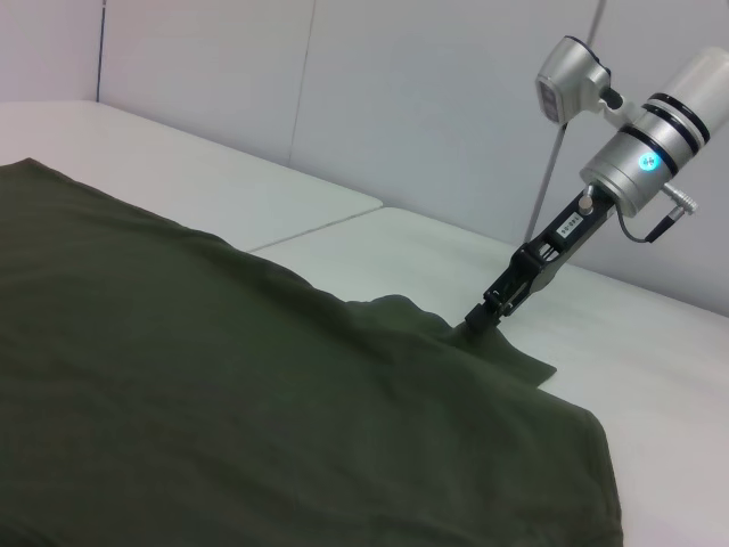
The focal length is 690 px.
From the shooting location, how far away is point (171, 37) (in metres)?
1.05

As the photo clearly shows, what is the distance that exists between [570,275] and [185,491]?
592 mm

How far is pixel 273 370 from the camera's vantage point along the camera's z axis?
1.554 feet

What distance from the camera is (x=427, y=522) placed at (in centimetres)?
36.5

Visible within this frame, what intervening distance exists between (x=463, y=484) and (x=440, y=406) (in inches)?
2.95

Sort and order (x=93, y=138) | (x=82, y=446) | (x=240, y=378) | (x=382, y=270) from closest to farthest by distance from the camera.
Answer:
(x=82, y=446) → (x=240, y=378) → (x=382, y=270) → (x=93, y=138)

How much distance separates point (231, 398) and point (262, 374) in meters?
0.04

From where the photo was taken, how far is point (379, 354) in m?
0.52

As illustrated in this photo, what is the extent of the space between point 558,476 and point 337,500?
0.14 m

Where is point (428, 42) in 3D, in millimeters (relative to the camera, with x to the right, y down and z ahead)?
(90, -293, 868)

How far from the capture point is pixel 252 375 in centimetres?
46.3

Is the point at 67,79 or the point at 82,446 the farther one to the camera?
the point at 67,79

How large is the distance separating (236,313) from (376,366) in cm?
12.1

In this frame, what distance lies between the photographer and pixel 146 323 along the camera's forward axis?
1.638ft

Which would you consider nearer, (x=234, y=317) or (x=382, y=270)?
(x=234, y=317)

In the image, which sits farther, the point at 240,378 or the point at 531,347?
the point at 531,347

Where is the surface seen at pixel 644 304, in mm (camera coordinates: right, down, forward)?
(318, 30, 773)

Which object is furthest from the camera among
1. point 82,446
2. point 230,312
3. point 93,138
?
point 93,138

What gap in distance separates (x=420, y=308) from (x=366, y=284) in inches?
2.43

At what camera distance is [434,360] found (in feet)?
1.67

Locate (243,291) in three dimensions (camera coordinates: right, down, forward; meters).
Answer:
(-0.095, 0.011, 0.584)

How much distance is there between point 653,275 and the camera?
0.82 m

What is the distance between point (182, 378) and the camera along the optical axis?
1.453 feet
